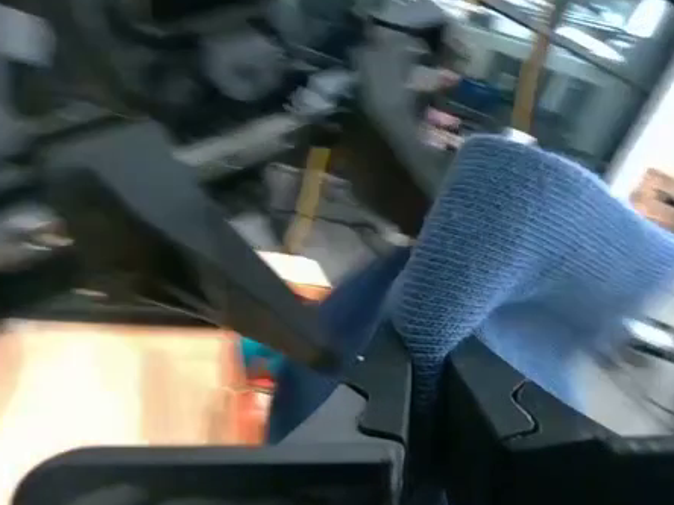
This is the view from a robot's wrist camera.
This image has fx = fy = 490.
Give me the range from the camera to the surface at column 351, row 217. (Unit: m) Reply in plain English.
Somewhere near 3.52 meters.
Checking: how far is the surface at column 614, row 392 from my camera right now? (Unit: m) Reply in plain English.
Roughly 2.71 meters from the viewpoint.
Please verify whether the lens is less than 0.04 meters from the surface at column 614, row 267.
No.
